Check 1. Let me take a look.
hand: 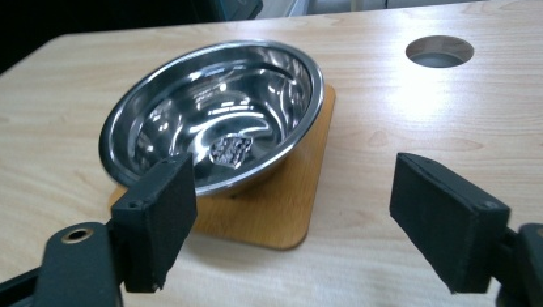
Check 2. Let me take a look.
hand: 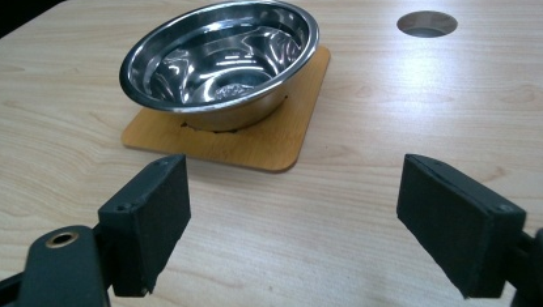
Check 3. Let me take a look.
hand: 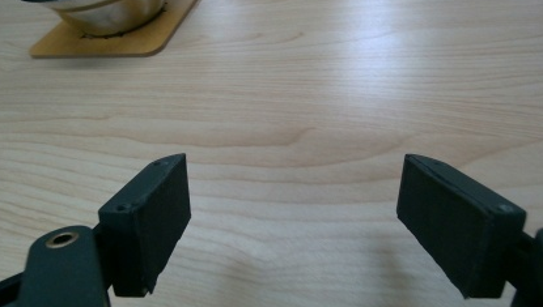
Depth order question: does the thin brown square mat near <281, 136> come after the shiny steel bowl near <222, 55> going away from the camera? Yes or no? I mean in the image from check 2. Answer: no
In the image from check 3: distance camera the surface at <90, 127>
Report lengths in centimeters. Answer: about 18.8 centimeters
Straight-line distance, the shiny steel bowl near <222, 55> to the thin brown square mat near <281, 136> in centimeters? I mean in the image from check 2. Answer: about 9.9 centimeters
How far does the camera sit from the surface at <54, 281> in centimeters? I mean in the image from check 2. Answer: about 4.9 centimeters
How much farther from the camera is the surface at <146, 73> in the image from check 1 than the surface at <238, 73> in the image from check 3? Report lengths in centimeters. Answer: 11.9 centimeters
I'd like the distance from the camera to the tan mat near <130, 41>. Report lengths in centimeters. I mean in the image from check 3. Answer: about 24.2 centimeters
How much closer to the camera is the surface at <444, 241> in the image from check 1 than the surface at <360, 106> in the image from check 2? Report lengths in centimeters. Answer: 13.0 centimeters
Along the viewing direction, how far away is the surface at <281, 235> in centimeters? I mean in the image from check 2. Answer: about 15.2 centimeters
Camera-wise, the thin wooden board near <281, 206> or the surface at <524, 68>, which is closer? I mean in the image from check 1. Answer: the thin wooden board near <281, 206>
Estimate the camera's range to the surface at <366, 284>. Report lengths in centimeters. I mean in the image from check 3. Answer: about 10.8 centimeters
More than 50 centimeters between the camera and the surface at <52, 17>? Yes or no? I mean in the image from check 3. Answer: no
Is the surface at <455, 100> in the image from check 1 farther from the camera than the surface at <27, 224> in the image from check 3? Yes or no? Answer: yes
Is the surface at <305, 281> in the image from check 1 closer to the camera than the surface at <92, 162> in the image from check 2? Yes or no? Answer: yes
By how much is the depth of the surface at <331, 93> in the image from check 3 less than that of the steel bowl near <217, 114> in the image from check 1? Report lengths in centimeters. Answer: 4.6 centimeters
